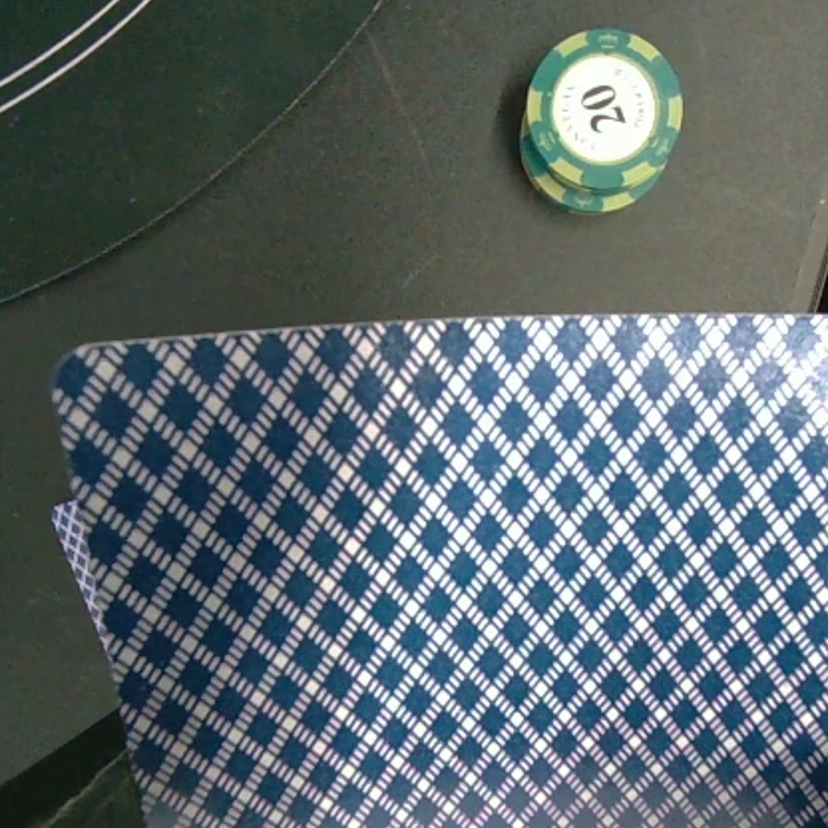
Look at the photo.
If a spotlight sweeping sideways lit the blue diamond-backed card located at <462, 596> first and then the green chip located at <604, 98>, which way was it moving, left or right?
right
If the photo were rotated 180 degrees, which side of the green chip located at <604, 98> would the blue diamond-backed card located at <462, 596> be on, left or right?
right
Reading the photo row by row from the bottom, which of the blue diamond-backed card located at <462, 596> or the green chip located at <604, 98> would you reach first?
the blue diamond-backed card
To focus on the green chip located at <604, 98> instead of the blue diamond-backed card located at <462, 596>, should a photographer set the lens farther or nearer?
farther
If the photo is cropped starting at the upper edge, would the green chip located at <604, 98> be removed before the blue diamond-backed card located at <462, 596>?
yes
